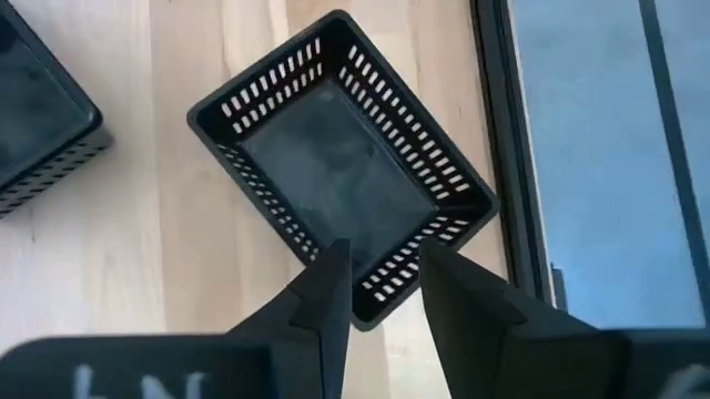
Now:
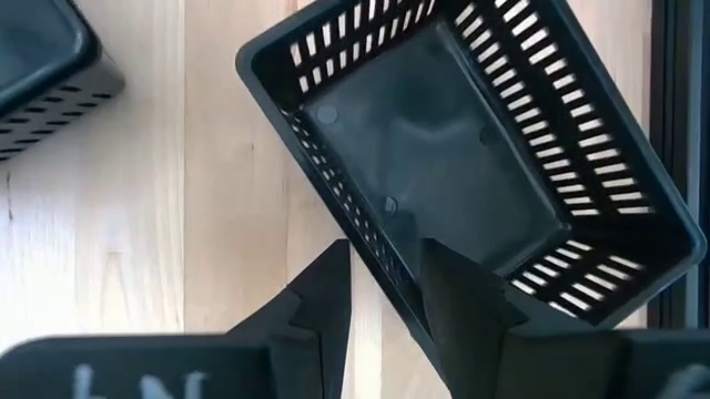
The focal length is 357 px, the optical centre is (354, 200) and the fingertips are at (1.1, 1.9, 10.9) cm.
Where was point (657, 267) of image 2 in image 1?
[473, 222]
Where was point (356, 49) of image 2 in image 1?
[271, 102]
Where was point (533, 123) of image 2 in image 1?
[397, 139]
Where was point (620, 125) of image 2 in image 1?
[435, 134]
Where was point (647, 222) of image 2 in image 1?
[470, 194]
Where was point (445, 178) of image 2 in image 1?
[345, 184]
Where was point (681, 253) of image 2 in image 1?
[484, 210]
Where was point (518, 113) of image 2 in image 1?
[388, 133]
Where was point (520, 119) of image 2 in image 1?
[391, 136]
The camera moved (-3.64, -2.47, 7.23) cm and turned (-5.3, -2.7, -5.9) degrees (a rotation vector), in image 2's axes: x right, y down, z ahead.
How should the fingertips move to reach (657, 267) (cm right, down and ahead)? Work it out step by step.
Match in image 1: (473, 222)
Lens distortion: small
Corrected for the turn = (473, 222) rotated by (5.3, 2.7, 5.9) degrees = (490, 202)
Shift in x = 490 - 657 = -167 px
Pixels from centre = 490 - 354 = 136 px
Depth = (focal length * move right - pixels from centre * move ahead) / shift = (357 * (-3.64) - 136 * 7.23) / (-167) = (-1299.48 - 983.28) / (-167) = -2282.76 / (-167) = 13.7 cm
Right of the camera ~ 11.8 cm
Down from the camera ~ 2.6 cm
Offset = (right, down, depth) - fingertips = (11.8, 2.6, 13.7) - (1.1, 1.9, 10.9) = (10.7, 0.7, 2.8) cm
Between the fingers? no
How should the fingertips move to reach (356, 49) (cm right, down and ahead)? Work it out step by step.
Match in image 1: (271, 102)
Lens distortion: small
Corrected for the turn = (271, 102) rotated by (5.3, 2.7, 5.9) degrees = (299, 59)
Shift in x = 299 - 356 = -57 px
Pixels from centre = 299 - 354 = -55 px
Depth = (focal length * move right - pixels from centre * move ahead) / shift = (357 * (-3.64) - (-55) * 7.23) / (-57) = (-1299.48 - (-397.65)) / (-57) = -901.83 / (-57) = 15.8 cm
Right of the camera = (x - centre x) * depth / focal length = (356 - 354) * 15.8 / 357 = 0.1 cm
Down from the camera = (y - centre y) * depth / focal length = (49 - 200) * 15.8 / 357 = -6.7 cm
Offset = (right, down, depth) - fingertips = (0.1, -6.7, 15.8) - (1.1, 1.9, 10.9) = (-1.0, -8.6, 4.9) cm
Between the fingers? no
